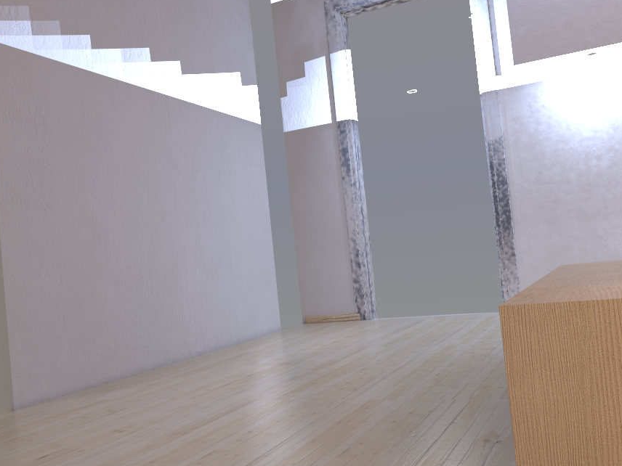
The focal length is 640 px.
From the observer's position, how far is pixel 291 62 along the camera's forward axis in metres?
4.38

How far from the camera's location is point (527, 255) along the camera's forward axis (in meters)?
3.74

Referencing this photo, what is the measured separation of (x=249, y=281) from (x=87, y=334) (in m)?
1.31

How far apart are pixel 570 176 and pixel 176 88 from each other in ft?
7.27

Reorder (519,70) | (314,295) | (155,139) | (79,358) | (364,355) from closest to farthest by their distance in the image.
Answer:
(79,358), (364,355), (155,139), (519,70), (314,295)

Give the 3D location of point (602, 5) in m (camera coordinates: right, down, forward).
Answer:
(1.51, -1.18, 3.37)

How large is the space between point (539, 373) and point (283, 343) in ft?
7.93

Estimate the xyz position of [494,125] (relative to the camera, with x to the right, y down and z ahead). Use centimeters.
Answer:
(108, -63, 381)

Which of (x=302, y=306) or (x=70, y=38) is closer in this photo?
(x=70, y=38)

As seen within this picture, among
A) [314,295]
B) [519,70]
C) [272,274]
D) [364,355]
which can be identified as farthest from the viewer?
[314,295]

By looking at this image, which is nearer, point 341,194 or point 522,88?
point 522,88

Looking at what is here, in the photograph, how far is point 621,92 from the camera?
3.54 metres

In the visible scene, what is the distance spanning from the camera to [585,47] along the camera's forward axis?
11.2 feet

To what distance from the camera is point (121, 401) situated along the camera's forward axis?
7.20 ft

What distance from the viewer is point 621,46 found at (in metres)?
3.41

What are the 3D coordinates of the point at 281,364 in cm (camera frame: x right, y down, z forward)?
(-12, 55, 267)

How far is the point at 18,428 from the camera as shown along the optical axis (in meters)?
1.92

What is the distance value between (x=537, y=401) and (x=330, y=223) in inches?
128

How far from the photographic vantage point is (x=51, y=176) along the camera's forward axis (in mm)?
2484

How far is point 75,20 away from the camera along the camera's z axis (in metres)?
2.70

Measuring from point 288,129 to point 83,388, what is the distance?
241 cm

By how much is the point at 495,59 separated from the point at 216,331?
88.7 inches
